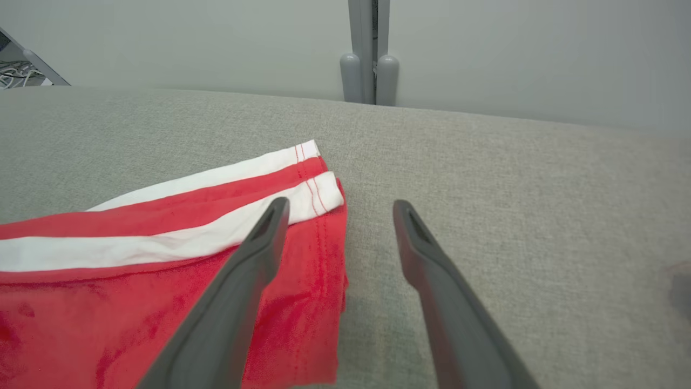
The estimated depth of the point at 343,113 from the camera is 25.3 centimetres.
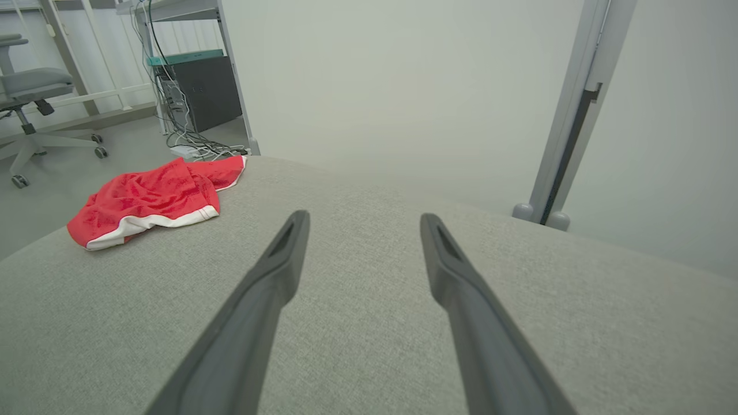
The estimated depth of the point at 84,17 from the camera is 199.3 centimetres.
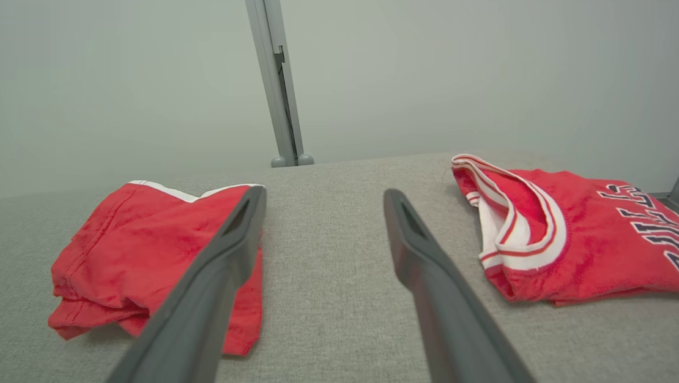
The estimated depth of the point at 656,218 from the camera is 27.3 centimetres.
